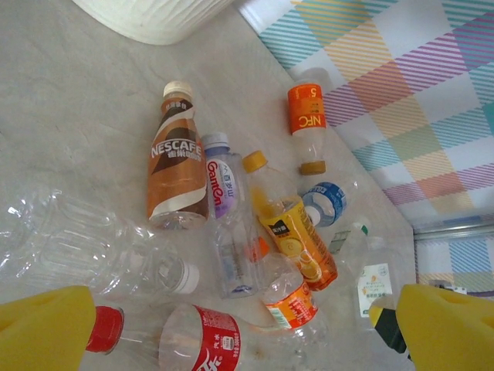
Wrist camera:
[request] In a horizontally flipped copy of this photo, which side would the orange juice bottle at (306, 115) be on compared with the brown coffee bottle at (177, 165), left or right?
[reply] left
[request] Would moving the gripper leftward in the image take it from the orange juice bottle at (306, 115) toward the brown coffee bottle at (177, 165)?
[reply] yes
[request] Suppose a depth-based mist overlay is applied to the picture. Which of the brown coffee bottle at (177, 165) or the orange juice bottle at (306, 115) would be hidden less by the mist?
[reply] the brown coffee bottle
[request] Suppose you list the objects from nearest to farthest relative to the camera. Is the orange juice bottle at (306, 115) listed earlier than the brown coffee bottle at (177, 165)?
[reply] no
